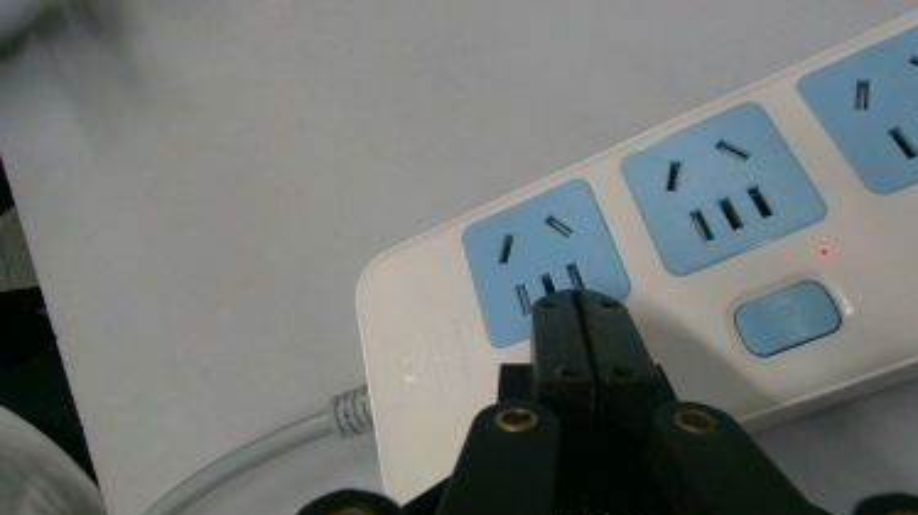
* **the blue button at (x=789, y=317)_width:** 0.010m.
* **depth of the power strip:** 0.106m.
* **object length the blue button at (x=789, y=317):** 0.018m.
